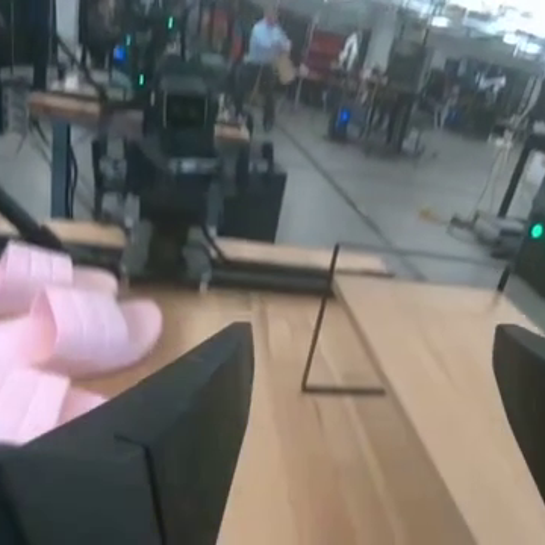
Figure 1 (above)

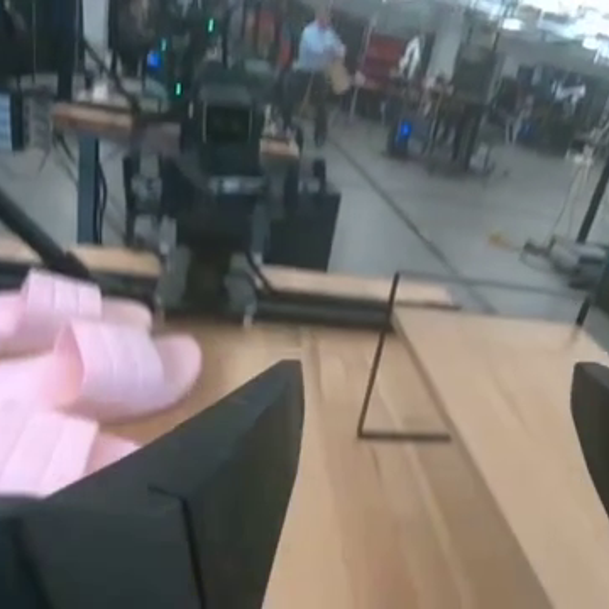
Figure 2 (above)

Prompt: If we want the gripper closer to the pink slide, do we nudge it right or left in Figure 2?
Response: left

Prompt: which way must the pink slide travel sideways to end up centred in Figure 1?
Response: right

